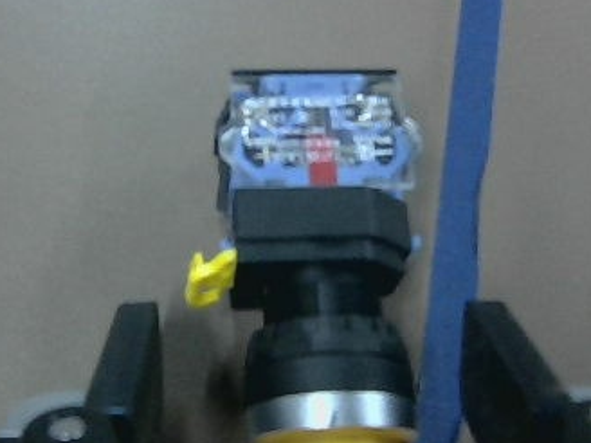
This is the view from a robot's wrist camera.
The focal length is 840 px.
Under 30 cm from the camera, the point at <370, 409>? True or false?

True

